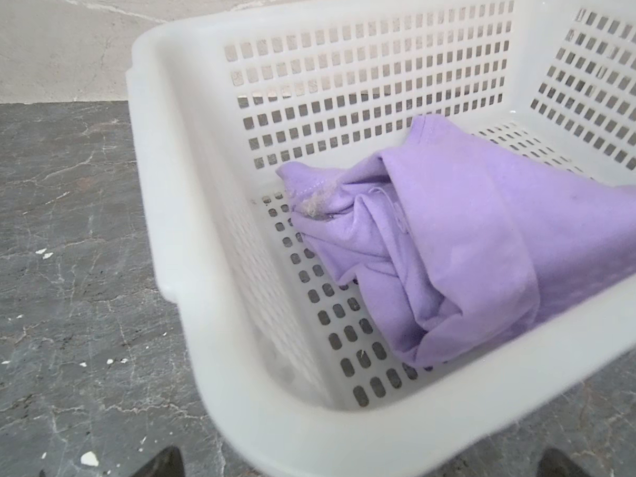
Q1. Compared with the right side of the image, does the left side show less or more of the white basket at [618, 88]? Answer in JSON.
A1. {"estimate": "less"}

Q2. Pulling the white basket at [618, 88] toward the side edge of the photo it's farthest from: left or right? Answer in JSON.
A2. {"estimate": "left"}

